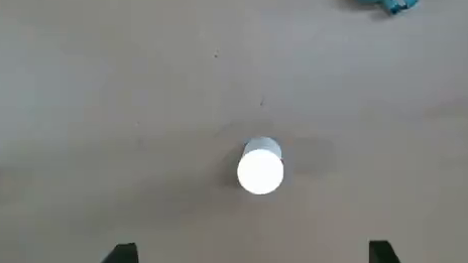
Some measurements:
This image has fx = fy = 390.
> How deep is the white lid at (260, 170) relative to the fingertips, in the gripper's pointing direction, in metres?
0.322
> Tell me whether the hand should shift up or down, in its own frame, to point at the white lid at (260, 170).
down
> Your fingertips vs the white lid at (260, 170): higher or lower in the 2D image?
lower
